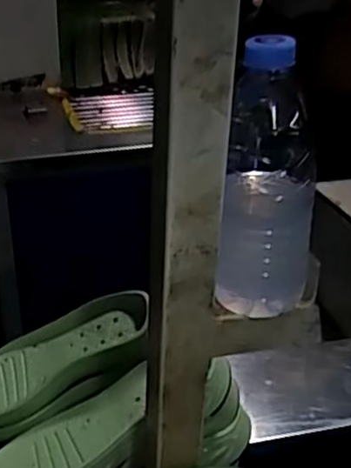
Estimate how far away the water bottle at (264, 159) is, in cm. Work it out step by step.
Opposite edges: (284, 35), (257, 318)
Real size ≈ 19.8 cm
Size in pixels = √((284 - 257)² + (318 - 35)²) = 284 px
Focal length ≈ 660 px
Depth = focal length · real size / size in pixels = 660 · 19.8 / 284 = 46.0 cm
